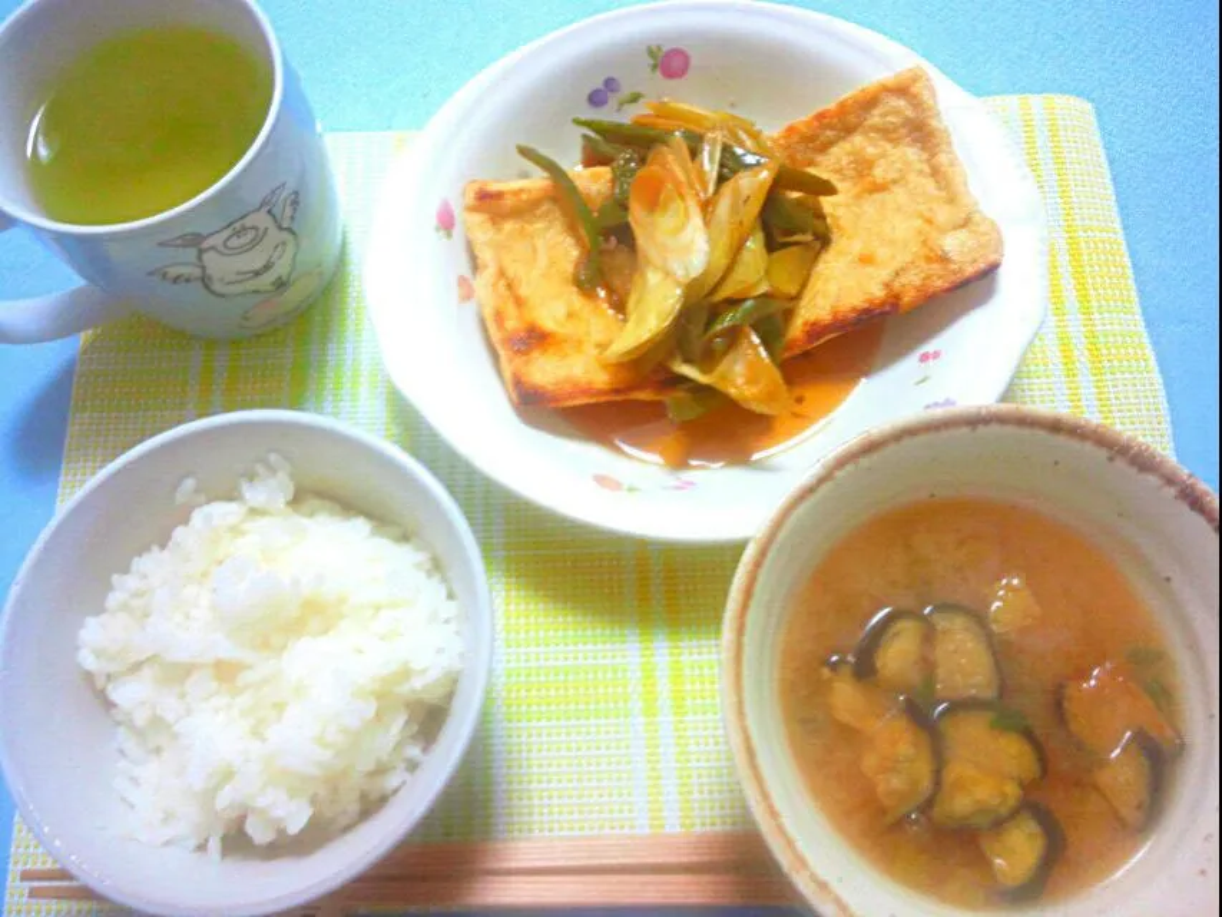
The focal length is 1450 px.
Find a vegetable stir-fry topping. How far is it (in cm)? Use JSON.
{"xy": [701, 248], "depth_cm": 38.4}
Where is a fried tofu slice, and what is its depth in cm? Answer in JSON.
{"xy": [886, 208], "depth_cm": 40.9}
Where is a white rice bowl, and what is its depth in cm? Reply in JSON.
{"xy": [272, 668], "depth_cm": 34.3}
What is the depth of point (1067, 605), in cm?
31.5
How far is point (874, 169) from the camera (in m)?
0.412
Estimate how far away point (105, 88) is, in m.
0.389
